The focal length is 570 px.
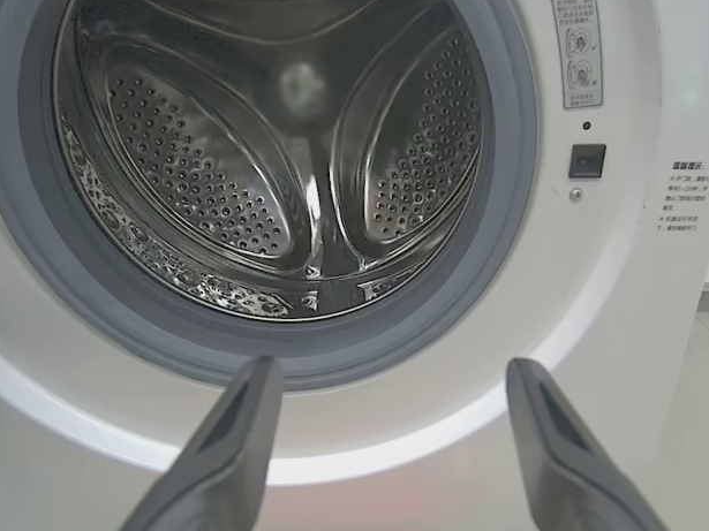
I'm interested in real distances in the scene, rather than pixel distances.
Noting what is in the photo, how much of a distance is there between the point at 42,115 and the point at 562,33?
0.32 meters

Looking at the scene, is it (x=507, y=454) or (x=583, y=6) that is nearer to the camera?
(x=583, y=6)

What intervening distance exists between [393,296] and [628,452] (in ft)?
0.77

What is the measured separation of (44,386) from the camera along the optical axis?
0.41 m

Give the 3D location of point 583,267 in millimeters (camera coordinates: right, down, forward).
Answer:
(156, 2, 374)

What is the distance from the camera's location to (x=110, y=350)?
1.330 feet

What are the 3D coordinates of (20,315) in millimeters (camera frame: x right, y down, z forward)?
(-223, 34, 391)

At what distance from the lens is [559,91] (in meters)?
0.34

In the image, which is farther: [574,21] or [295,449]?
[295,449]

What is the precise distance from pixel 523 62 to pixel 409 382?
235 millimetres

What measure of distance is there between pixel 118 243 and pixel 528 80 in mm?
299

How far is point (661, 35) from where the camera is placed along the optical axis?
0.31m

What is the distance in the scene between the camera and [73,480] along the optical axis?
0.42 metres

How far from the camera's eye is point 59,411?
1.341ft

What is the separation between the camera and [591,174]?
35.8cm

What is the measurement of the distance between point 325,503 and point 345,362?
0.15 metres

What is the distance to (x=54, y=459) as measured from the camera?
1.355 ft

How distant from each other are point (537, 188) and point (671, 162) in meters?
0.08

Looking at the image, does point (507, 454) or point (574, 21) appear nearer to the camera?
point (574, 21)

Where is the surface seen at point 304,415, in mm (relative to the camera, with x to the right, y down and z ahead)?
(-39, 119, 441)

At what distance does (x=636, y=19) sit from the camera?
0.32 metres
